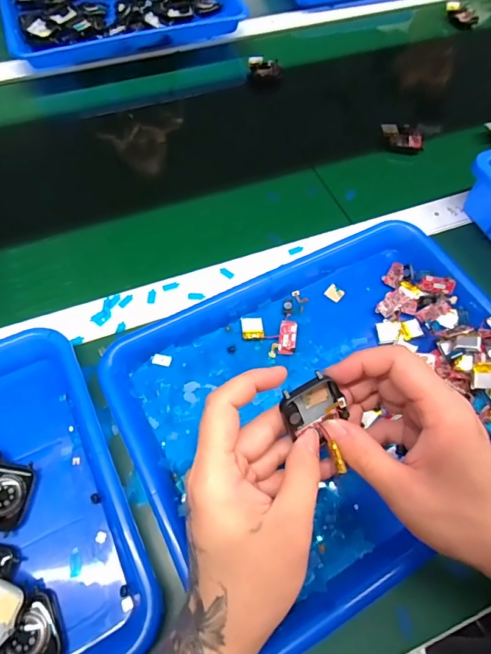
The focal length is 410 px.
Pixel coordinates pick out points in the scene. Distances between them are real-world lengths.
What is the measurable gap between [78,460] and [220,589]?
0.171 m

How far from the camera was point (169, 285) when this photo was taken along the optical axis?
1.314ft

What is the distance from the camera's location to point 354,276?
0.403 m

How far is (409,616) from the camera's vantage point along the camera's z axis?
0.936 ft

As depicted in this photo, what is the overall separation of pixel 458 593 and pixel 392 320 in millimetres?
211

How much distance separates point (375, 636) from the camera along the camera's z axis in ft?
0.925

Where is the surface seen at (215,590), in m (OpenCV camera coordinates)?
(-0.014, 0.126, 0.195)

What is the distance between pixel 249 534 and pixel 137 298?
256 millimetres

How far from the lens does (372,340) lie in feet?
1.222

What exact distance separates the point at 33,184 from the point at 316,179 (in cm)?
82.4

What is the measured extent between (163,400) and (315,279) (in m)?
0.183

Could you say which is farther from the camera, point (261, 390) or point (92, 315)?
point (92, 315)

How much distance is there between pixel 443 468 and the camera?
0.210 metres

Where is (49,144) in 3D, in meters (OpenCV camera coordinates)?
(-0.468, -0.438, 0.976)

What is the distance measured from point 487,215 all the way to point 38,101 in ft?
1.895

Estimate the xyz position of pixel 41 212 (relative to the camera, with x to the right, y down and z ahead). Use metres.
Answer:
(-0.524, -0.293, 1.046)

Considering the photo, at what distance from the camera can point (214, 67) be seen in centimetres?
61.7

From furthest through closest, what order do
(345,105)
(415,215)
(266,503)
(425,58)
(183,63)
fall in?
(345,105) > (425,58) > (183,63) > (415,215) > (266,503)

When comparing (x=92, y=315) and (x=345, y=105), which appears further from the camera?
(x=345, y=105)

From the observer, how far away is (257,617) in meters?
0.192

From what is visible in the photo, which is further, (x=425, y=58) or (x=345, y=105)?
(x=345, y=105)

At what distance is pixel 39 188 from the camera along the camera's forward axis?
1.020 m

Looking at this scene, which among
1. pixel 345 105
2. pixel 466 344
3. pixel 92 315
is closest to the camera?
pixel 466 344
